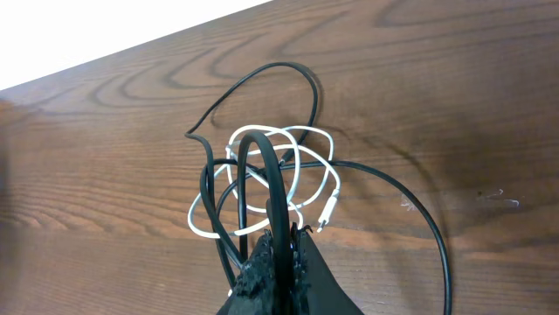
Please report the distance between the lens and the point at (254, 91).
37.0 cm.
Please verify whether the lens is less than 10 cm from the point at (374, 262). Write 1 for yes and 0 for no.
0
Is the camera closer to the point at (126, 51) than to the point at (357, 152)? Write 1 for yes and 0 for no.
0
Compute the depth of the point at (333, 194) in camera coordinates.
27.1 cm.
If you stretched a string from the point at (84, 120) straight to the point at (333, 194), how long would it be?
49.6 cm.
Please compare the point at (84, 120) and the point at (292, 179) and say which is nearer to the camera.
The point at (292, 179).
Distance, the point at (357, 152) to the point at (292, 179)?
7.3 cm.
